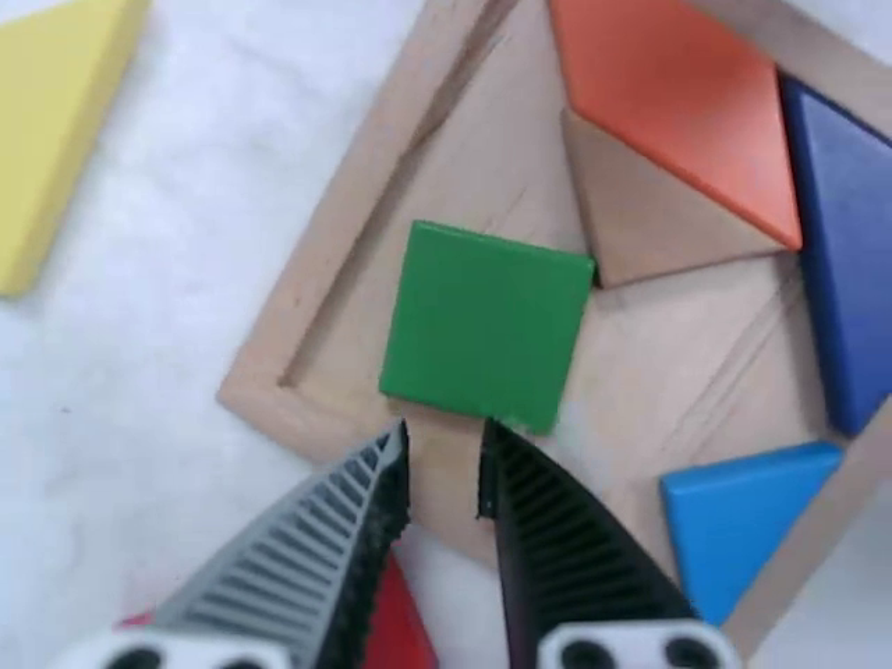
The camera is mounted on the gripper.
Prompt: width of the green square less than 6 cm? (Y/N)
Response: Y

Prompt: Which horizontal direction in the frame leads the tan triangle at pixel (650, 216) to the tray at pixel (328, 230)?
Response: left

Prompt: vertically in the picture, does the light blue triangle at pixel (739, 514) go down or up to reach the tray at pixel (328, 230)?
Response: up

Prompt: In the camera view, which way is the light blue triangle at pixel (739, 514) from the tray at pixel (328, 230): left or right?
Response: right

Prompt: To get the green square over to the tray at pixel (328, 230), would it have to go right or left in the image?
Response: left

